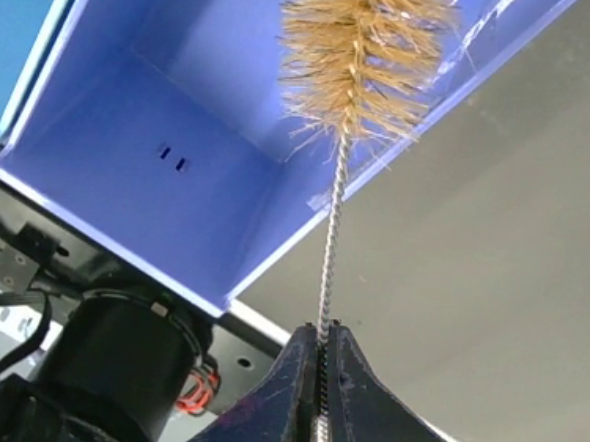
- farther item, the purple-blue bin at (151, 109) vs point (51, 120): The purple-blue bin at (151, 109)
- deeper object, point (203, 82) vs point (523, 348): Point (523, 348)
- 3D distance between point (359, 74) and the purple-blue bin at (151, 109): 13.9cm
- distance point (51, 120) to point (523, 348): 21.2cm
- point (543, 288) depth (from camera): 24.6cm
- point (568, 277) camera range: 23.9cm
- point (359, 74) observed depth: 8.9cm
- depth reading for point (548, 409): 29.1cm
